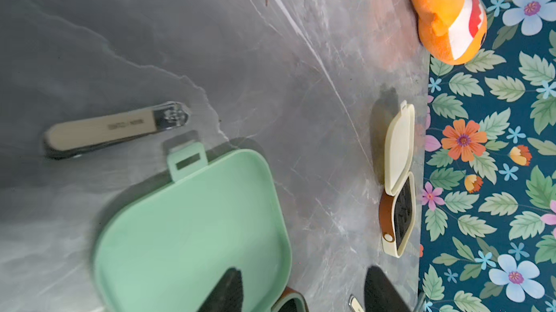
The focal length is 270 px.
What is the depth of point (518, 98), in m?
0.550
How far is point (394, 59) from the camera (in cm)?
40.6
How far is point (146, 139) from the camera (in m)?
0.134
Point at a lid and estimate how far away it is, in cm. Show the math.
Pixel: (400, 133)
Endpoints: (397, 192), (401, 103)
Size in pixels = sqrt((401 - 397)^2 + (192 - 103)^2) = 89 px
Actual size ≈ 12.1 cm
Distance = focal length * actual size / size in pixels = 270 * 12.1 / 89 = 36.7 cm
